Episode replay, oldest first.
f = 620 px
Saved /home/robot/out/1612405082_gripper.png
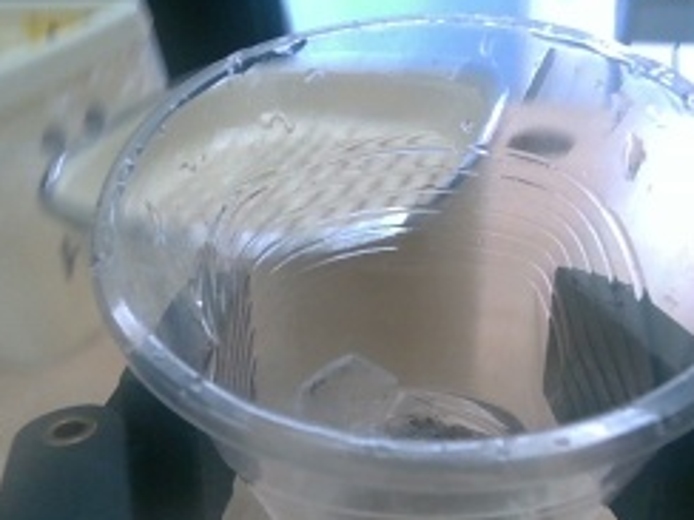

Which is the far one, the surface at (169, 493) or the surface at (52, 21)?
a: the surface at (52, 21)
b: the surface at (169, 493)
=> a
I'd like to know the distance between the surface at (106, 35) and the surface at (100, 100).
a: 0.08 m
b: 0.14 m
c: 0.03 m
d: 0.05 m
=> c
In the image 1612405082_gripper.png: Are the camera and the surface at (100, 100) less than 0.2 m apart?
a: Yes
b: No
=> b
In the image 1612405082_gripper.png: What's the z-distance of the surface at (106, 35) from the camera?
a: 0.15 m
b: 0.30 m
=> b
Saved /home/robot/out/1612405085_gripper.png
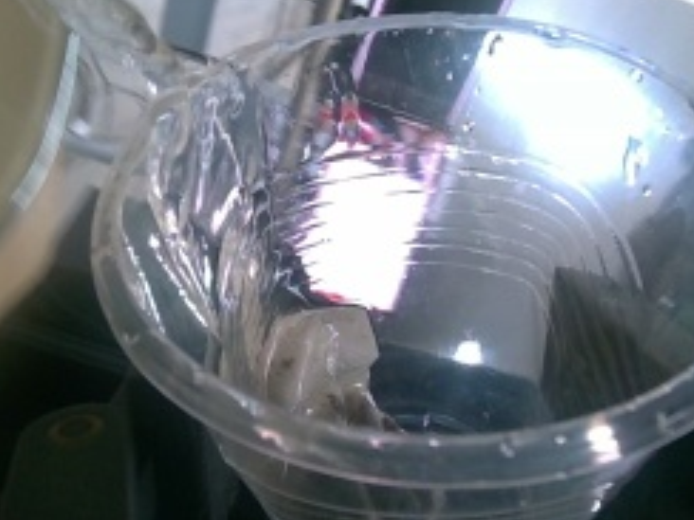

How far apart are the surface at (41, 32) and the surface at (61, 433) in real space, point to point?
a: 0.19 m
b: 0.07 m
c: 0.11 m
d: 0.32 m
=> c
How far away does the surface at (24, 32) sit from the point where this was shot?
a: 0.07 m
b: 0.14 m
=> b
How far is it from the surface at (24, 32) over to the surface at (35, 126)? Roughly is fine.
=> 0.02 m
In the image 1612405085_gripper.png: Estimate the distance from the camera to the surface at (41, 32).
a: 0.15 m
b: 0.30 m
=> a
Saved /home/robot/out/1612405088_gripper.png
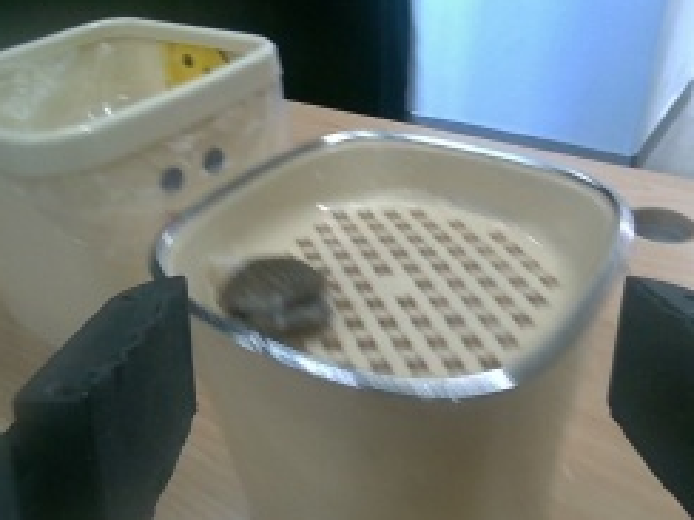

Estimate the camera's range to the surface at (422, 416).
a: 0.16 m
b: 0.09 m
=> a
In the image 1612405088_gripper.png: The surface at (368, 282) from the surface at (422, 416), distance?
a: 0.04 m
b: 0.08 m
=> b
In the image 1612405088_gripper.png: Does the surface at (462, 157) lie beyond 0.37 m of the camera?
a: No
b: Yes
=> a
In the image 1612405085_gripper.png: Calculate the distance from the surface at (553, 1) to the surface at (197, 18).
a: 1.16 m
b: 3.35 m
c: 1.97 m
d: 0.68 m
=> a
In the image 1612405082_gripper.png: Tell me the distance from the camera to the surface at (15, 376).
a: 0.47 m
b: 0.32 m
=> b
